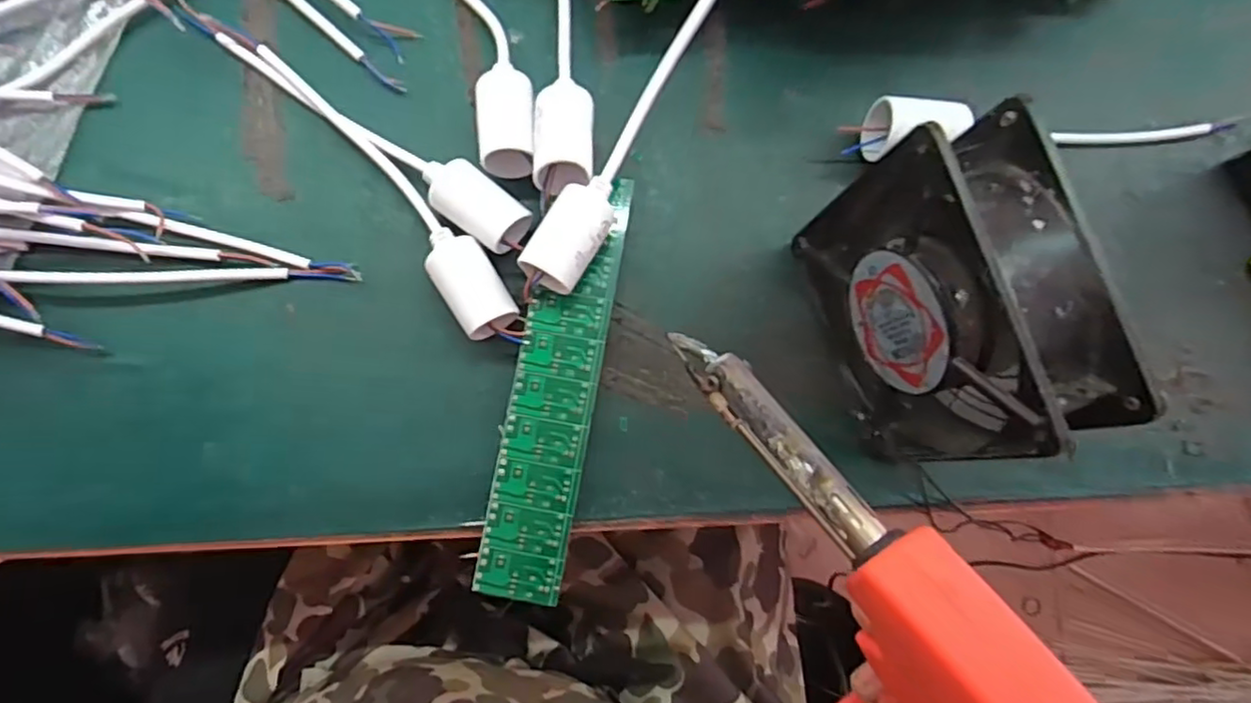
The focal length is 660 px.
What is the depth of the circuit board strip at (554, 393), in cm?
31.0
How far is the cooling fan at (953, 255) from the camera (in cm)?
27.6
